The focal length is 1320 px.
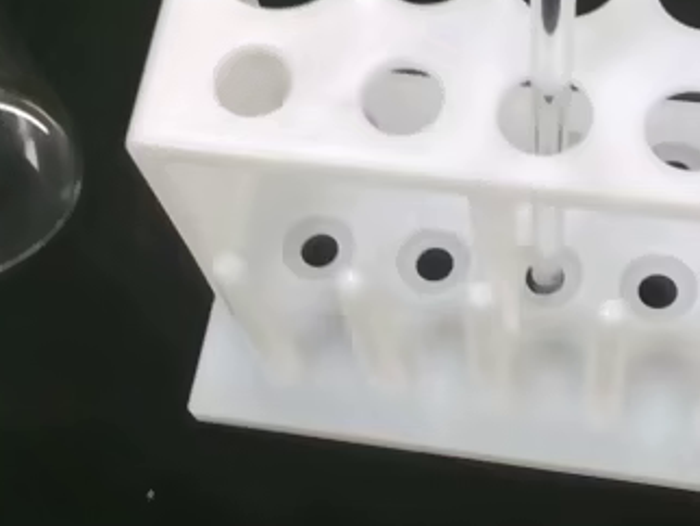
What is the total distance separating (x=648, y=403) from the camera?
1.032ft

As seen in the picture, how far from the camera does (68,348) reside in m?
0.346

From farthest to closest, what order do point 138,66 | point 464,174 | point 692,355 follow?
1. point 138,66
2. point 692,355
3. point 464,174

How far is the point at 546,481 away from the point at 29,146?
0.152m

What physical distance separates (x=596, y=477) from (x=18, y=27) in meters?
0.206

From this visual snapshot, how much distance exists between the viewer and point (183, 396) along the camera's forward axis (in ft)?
1.104

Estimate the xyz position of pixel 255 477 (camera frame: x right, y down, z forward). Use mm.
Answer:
(-23, 53, 325)

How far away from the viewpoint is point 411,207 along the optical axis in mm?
344

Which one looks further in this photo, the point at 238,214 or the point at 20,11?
the point at 20,11

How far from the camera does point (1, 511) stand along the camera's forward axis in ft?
1.082

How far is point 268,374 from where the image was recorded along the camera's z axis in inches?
12.90

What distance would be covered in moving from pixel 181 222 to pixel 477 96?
77 millimetres

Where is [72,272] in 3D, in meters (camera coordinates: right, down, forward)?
(-0.072, 0.003, 0.355)

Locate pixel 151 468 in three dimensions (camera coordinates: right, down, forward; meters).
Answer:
(-0.049, 0.051, 0.330)

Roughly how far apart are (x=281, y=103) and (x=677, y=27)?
0.081 meters

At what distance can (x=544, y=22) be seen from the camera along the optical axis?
0.789 ft

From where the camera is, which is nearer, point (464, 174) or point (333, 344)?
point (464, 174)

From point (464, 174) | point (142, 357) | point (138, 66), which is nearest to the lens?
point (464, 174)

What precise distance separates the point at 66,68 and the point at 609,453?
0.609 ft

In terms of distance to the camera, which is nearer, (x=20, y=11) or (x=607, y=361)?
(x=607, y=361)

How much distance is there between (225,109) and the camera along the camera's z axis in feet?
0.871

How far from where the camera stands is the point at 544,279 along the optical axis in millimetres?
329

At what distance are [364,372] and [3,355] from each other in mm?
95
